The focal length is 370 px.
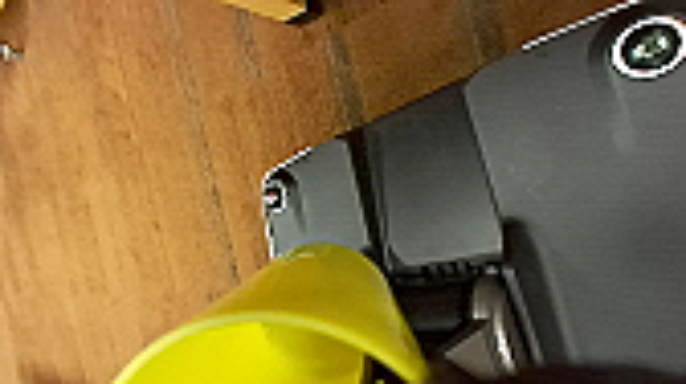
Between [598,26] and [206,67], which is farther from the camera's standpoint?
[206,67]

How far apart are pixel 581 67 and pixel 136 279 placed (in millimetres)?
1822

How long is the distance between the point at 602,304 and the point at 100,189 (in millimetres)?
2013

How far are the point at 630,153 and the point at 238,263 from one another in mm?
1079

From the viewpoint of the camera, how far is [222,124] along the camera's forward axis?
3.815 ft

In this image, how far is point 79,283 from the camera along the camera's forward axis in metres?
2.120

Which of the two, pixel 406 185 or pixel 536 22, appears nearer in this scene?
pixel 406 185

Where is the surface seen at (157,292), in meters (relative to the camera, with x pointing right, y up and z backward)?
(-0.782, -0.427, -1.565)

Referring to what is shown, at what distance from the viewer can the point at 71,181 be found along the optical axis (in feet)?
6.516

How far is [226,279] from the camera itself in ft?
4.115

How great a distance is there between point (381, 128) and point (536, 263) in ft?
0.985

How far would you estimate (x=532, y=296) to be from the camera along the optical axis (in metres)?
0.385

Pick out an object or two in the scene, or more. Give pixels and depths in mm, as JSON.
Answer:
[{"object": "yellow cup", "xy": [271, 332], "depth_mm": 157}]

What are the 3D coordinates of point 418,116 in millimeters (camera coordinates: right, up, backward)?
(113, 112, -547)

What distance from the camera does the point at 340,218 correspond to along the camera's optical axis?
1.909 ft

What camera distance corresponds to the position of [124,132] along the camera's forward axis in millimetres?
1561

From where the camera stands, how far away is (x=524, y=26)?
63.8 cm

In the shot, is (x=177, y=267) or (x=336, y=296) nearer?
(x=336, y=296)
